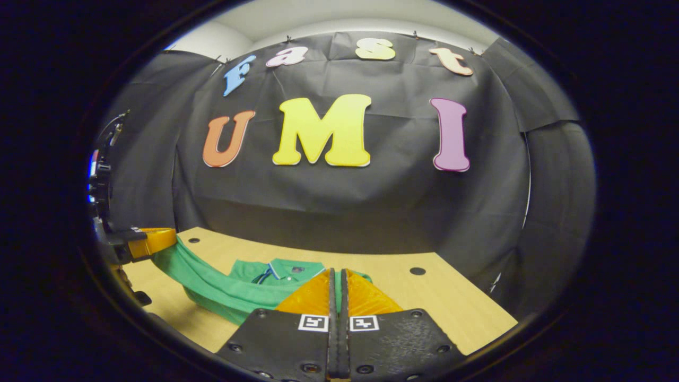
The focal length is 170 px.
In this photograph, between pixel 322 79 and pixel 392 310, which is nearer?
pixel 392 310

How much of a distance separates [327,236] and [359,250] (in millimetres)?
135

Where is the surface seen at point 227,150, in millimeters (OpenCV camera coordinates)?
(-489, -222, 589)

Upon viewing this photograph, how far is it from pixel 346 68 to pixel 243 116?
1.702 feet

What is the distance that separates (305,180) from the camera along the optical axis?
558mm

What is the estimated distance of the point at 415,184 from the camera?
52.2 cm

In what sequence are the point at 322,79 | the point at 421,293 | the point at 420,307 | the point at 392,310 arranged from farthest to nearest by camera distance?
the point at 322,79, the point at 421,293, the point at 420,307, the point at 392,310

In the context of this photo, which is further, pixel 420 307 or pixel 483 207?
pixel 483 207

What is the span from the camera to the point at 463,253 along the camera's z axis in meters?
0.520

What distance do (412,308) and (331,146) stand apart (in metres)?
0.586

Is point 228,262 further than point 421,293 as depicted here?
Yes

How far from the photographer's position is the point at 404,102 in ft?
1.686

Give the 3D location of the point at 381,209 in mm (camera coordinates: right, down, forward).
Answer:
(134, 53, 550)

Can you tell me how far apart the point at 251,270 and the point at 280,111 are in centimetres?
65.4

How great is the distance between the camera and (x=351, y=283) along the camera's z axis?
0.362ft

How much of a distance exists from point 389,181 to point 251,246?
0.576m

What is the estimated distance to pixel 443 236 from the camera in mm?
560

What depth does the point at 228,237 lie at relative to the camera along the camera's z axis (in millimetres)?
600

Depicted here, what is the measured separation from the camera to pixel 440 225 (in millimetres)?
548

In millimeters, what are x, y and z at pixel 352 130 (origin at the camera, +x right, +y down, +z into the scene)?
(40, -253, 540)

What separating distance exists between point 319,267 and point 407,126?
23.73 inches

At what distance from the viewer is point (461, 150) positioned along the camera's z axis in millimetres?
472

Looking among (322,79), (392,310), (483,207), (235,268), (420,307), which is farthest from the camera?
(322,79)
